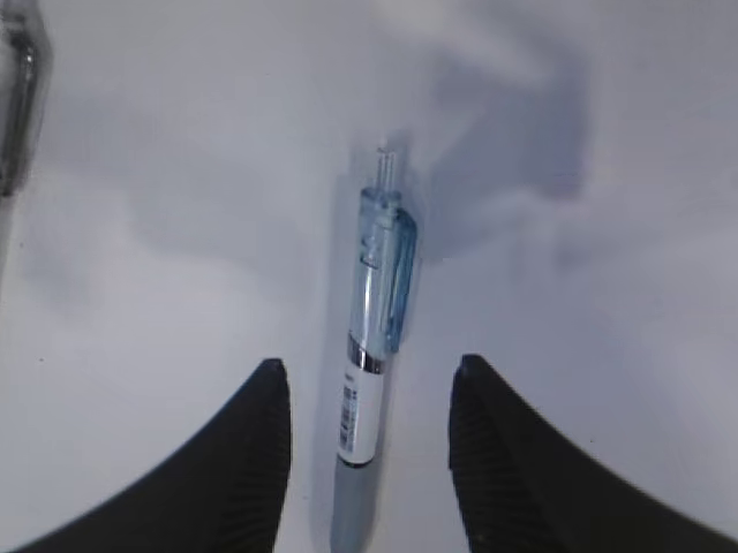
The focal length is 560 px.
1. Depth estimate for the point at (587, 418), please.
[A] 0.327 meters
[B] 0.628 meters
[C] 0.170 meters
C
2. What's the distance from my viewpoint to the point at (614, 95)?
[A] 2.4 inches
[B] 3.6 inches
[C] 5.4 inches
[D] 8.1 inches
C
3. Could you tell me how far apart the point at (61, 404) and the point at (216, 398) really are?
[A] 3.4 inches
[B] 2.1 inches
B
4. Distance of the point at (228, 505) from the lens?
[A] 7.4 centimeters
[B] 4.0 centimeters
A
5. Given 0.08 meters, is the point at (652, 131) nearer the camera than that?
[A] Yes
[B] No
B
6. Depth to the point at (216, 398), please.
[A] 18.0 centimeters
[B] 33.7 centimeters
A
